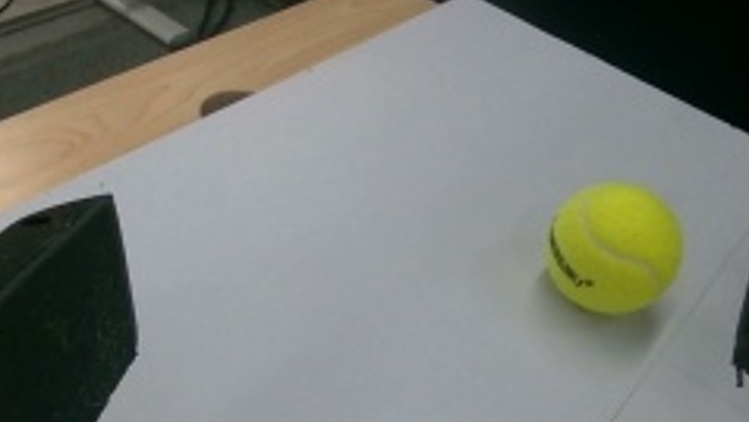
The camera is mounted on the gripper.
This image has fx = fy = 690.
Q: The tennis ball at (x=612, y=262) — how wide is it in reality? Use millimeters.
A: ~61 millimeters.
